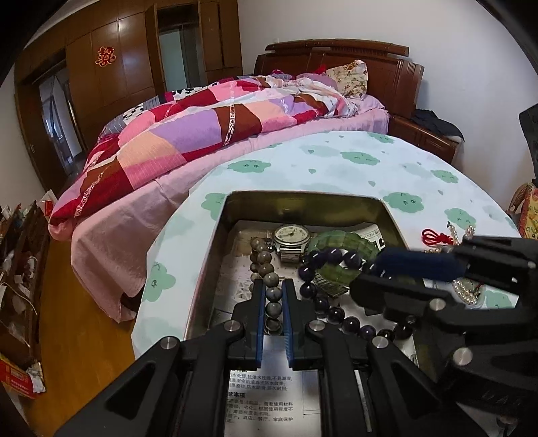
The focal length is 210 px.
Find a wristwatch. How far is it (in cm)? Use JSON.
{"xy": [290, 238], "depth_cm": 17.9}
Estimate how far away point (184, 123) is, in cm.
64.4
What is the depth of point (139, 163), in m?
0.558
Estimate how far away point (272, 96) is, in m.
0.923
